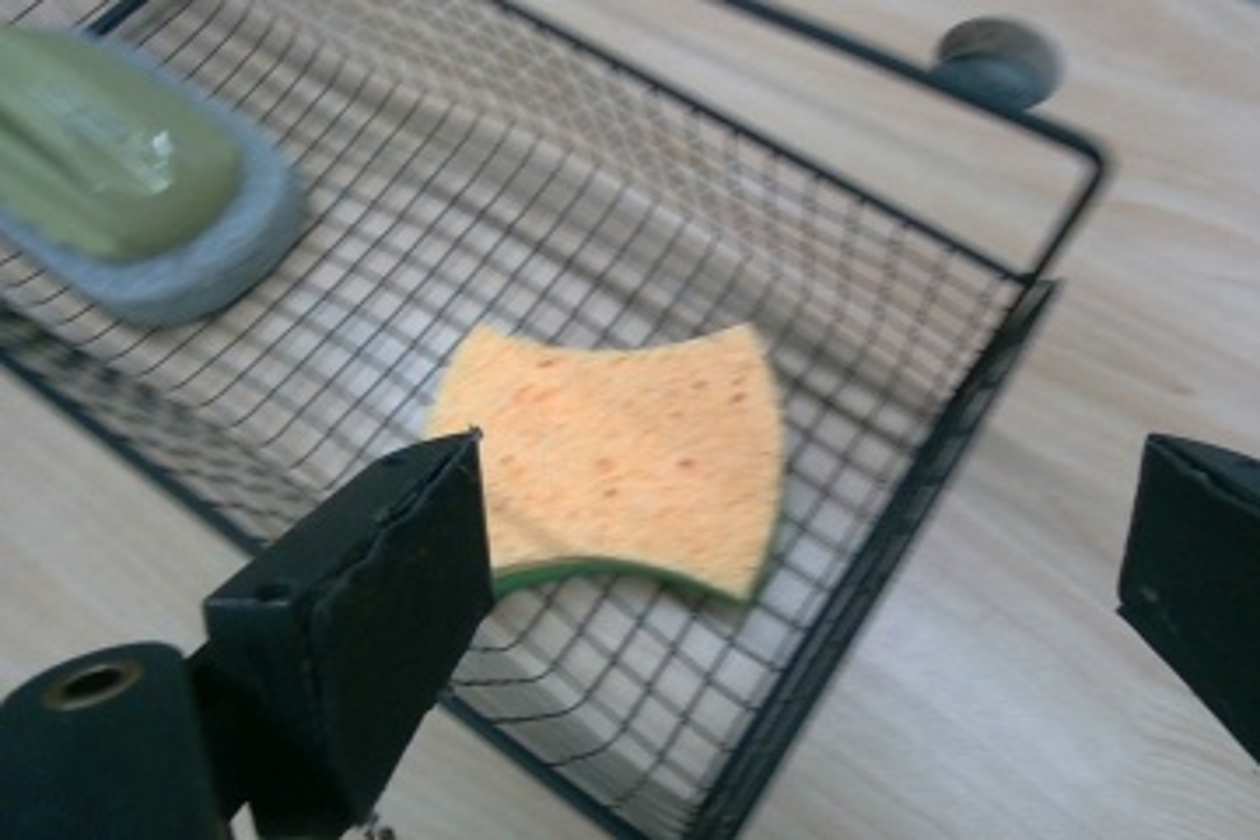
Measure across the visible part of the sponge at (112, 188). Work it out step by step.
Real size ≈ 7.7 cm
Edges: (57, 274), (183, 81)
Size in the image = √((183 - 57)² + (274 - 81)²) = 230 px
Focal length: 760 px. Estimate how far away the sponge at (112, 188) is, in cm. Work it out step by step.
Depth = focal length · real size / size in the image = 760 · 7.7 / 230 = 25.4 cm
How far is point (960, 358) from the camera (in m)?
0.247
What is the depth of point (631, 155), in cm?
28.1
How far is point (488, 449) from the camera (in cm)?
20.8
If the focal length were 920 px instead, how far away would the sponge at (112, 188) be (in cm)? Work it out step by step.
Depth = focal length · real size / size in the image = 920 · 7.7 / 230 = 30.8 cm
